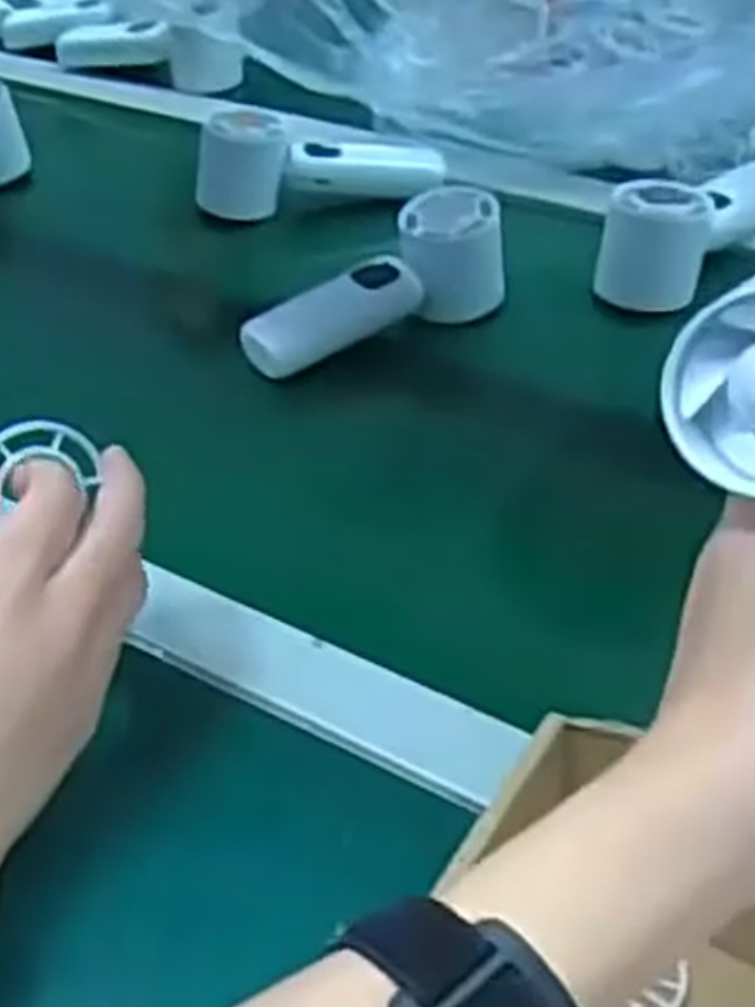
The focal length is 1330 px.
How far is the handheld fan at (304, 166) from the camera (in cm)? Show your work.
Endpoints: (200, 132), (444, 181)
Physical size ≈ 15.8 cm
Size in pixels = √((444 - 200)² + (181 - 132)²) = 249 px
Depth = focal length × physical size / size in pixels = 1330 × 15.8 / 249 = 84.4 cm
